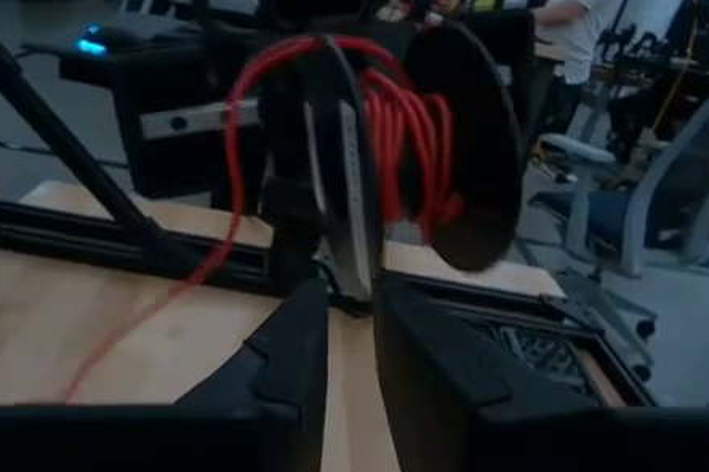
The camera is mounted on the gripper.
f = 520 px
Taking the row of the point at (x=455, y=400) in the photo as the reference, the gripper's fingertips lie above it.
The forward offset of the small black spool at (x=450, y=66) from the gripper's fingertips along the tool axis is 1.8 inches.
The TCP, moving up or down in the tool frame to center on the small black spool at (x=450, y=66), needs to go 1.7 inches up.
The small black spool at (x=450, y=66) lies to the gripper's right.
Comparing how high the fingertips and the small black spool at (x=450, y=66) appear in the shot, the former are lower.
